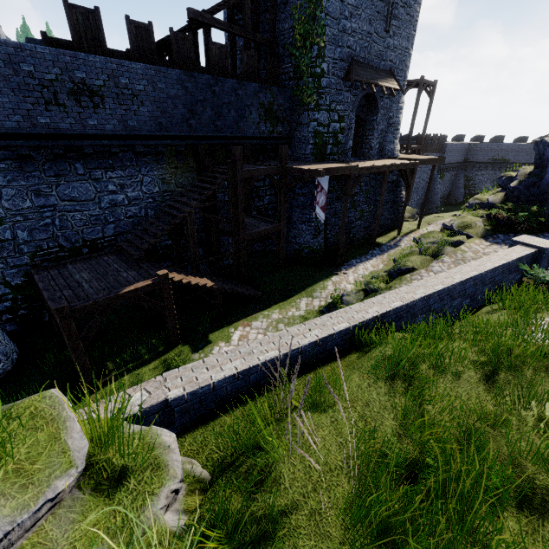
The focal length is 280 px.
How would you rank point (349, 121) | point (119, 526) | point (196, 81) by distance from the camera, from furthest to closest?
1. point (349, 121)
2. point (196, 81)
3. point (119, 526)

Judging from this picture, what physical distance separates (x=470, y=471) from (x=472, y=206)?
22.4m

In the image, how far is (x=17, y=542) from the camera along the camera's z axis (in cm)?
188

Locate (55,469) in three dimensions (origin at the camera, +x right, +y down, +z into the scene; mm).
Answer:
(-1743, 1558, 2208)

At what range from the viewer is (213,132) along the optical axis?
46.9 ft

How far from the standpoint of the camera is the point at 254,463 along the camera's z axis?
2.90m

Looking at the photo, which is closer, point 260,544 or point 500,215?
point 260,544

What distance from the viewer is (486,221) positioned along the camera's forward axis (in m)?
16.8

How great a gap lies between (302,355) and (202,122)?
1332 cm

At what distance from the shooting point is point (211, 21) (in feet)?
44.7

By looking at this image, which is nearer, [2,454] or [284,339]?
[2,454]

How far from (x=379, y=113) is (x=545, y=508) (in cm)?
2274

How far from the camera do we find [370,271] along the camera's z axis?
16.9m

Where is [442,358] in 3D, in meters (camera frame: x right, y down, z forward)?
(2.42, 1.20, 3.98)

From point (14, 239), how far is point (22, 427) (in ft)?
38.2

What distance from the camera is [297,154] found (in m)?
18.3

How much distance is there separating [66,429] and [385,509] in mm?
2930

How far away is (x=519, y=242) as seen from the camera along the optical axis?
358 inches

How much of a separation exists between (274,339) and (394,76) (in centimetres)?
2236

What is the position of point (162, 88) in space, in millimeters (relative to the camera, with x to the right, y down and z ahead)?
(-4854, -8031, 11997)

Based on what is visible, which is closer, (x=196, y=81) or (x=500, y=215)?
(x=196, y=81)

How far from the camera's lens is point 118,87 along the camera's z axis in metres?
10.9

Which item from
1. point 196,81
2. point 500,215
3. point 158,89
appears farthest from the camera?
point 500,215
